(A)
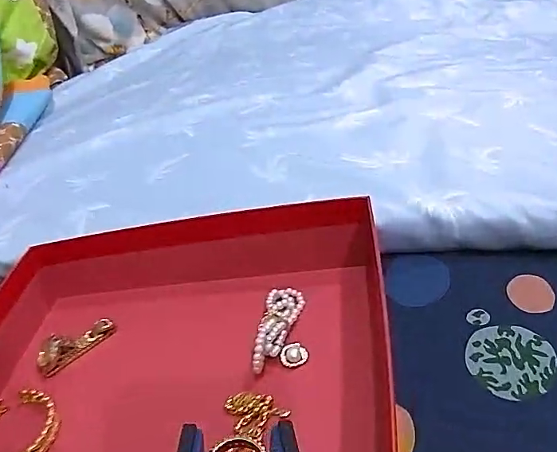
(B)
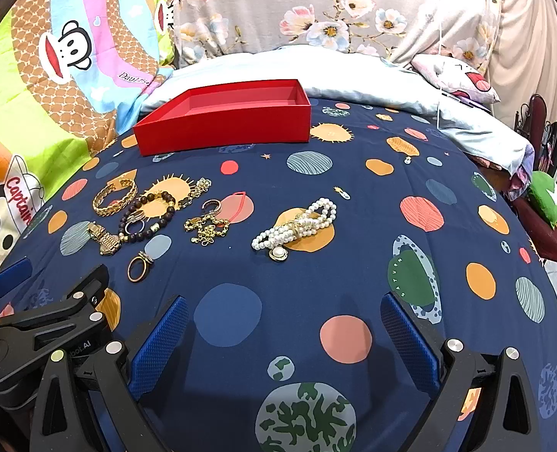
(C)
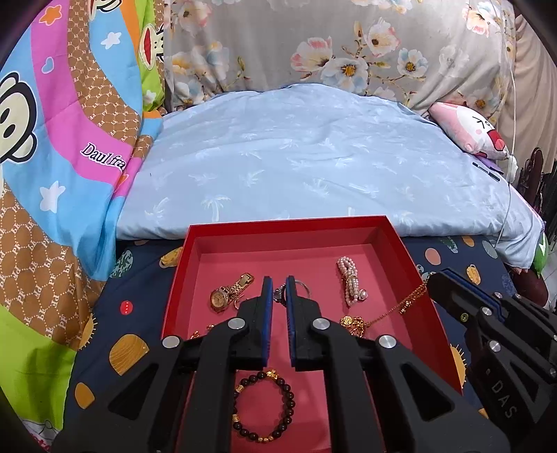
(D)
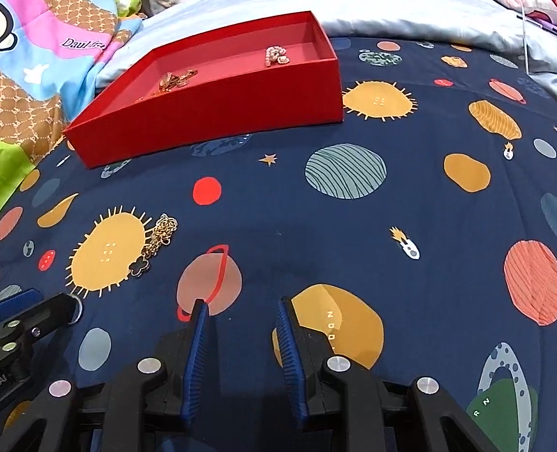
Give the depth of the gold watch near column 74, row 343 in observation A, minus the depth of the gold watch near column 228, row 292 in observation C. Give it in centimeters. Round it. 8 cm
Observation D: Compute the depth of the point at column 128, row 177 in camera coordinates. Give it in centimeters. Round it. 22 cm
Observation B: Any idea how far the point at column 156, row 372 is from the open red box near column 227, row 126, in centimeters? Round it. 27 cm
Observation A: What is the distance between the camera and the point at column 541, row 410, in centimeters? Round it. 20 cm
